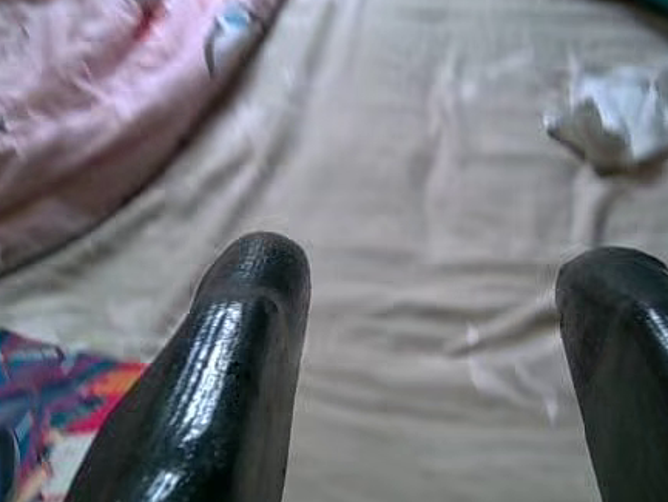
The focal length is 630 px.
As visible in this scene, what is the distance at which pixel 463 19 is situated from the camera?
30.17 inches

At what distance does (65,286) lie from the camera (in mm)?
544

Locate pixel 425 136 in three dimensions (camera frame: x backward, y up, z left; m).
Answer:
(-0.628, 0.117, -0.093)

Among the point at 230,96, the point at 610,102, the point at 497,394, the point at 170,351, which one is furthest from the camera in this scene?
the point at 230,96

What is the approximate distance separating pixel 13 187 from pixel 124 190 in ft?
0.298

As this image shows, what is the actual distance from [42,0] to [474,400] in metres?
0.796

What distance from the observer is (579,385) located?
9.1cm

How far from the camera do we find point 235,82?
71.4 cm

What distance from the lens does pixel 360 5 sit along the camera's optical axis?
81.6cm

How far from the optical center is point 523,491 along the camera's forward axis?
37.9cm

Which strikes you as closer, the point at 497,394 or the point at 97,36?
the point at 497,394

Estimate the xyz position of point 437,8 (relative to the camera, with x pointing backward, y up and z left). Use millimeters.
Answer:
(-789, 314, -133)

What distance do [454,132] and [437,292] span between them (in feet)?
0.684

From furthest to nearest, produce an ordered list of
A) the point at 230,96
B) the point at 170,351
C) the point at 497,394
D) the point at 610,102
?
the point at 230,96 > the point at 610,102 > the point at 497,394 > the point at 170,351

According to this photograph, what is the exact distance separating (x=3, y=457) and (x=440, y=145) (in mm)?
444

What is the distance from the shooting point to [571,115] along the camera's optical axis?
600mm

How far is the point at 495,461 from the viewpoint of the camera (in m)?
0.395

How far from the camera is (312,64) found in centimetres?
73.6

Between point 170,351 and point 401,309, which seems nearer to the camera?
point 170,351

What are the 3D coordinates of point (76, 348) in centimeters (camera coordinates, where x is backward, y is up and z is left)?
(-49.2, -7.4, 19.5)

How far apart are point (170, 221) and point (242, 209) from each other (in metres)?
0.066

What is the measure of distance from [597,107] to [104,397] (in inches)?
19.39

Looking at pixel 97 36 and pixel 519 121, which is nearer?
pixel 519 121
